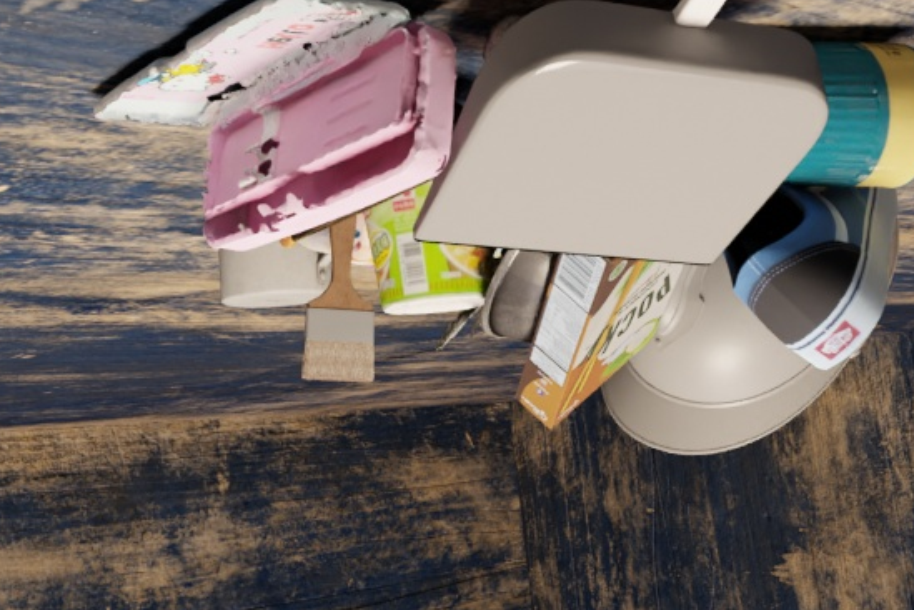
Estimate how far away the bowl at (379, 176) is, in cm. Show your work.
Edges: (315, 211), (451, 135)
Actual size ≈ 8.5 cm
Size in the image = √((451 − 315)² + (211 − 135)²) = 156 px
Focal length ≈ 1530 px
Distance from the camera = focal length × actual size ÷ size in the image = 1530 × 8.5 ÷ 156 = 83.4 cm
